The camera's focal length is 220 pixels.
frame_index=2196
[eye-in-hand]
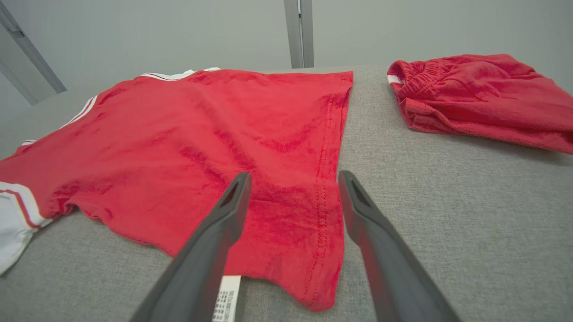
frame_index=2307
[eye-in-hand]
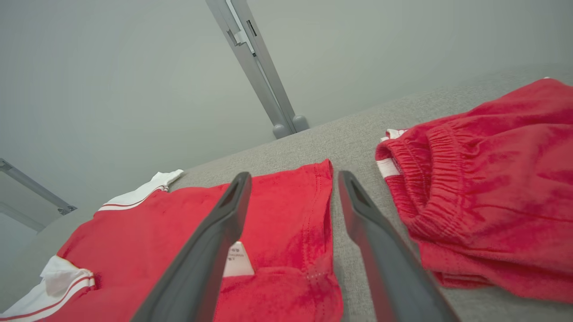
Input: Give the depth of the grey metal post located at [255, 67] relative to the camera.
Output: about 46.9 cm
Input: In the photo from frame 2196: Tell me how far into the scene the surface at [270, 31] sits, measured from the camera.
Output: about 56.3 cm
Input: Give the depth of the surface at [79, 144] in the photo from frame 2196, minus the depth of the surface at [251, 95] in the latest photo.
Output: -25.0 cm
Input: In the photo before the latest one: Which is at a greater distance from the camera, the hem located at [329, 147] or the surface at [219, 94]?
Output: the surface at [219, 94]
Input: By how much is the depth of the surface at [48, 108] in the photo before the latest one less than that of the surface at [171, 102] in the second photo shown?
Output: 13.4 cm
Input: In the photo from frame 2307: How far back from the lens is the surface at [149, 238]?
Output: about 23.8 cm
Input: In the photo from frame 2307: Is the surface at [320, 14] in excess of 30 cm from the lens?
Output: yes
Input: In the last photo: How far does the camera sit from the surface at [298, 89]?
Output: about 50.3 cm
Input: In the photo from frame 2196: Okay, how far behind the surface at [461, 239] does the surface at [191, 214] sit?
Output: about 3.0 cm
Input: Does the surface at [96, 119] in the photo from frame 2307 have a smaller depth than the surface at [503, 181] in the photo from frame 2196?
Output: no
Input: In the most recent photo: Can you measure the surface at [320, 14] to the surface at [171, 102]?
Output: about 37.0 cm
